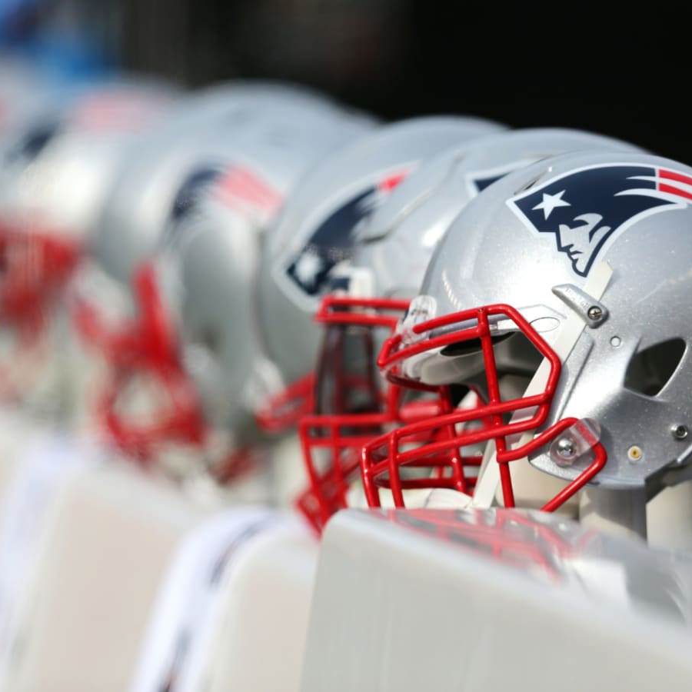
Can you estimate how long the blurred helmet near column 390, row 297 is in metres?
0.3 m
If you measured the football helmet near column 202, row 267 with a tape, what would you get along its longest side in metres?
0.4 m
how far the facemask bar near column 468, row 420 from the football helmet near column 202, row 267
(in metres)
0.7 m
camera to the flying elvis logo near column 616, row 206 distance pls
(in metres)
1.3 m
